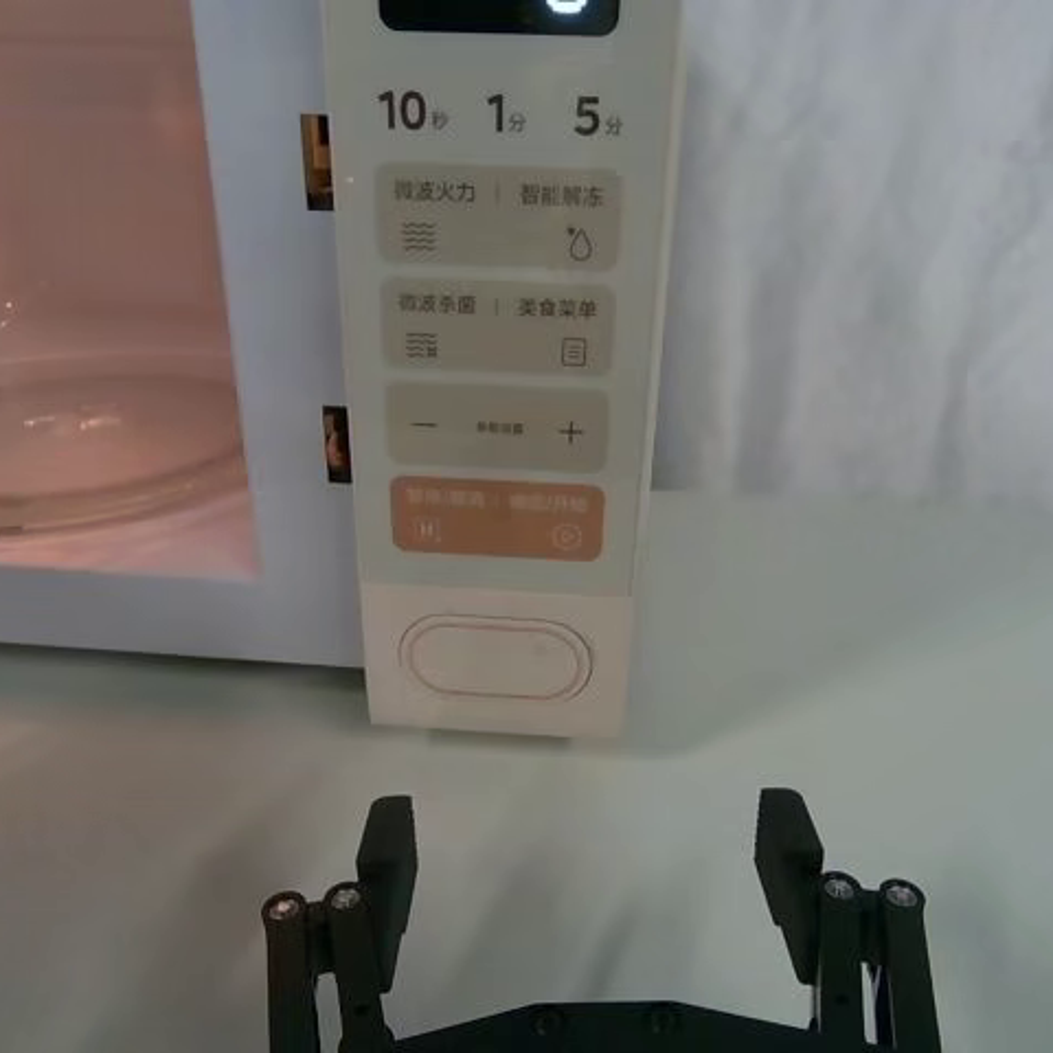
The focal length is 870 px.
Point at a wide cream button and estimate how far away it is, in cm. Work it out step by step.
Location: (505, 657)
Edge pixels: (400, 654), (590, 661)
Apparent size = sqrt((590 - 400)^2 + (661 - 654)^2) = 190 px
Real size: about 5.7 cm
Depth = focal length * real size / apparent size = 870 * 5.7 / 190 = 26.1 cm
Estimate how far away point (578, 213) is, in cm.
20.4
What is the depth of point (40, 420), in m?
0.413
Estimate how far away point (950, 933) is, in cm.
22.9
